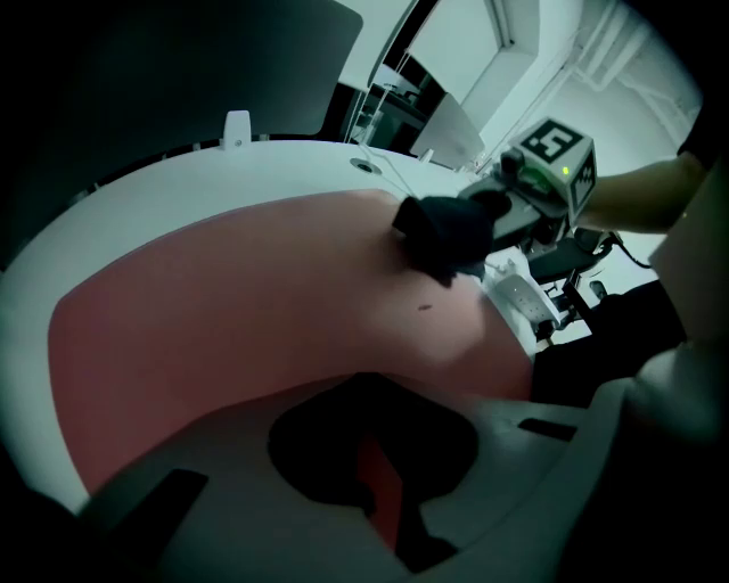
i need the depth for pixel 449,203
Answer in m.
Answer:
0.12m
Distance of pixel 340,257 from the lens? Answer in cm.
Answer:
15cm
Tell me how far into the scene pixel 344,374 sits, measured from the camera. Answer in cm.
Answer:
10cm
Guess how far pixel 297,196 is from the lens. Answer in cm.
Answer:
17cm
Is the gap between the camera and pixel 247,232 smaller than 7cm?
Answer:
nope
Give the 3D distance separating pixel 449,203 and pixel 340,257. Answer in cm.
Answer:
10cm
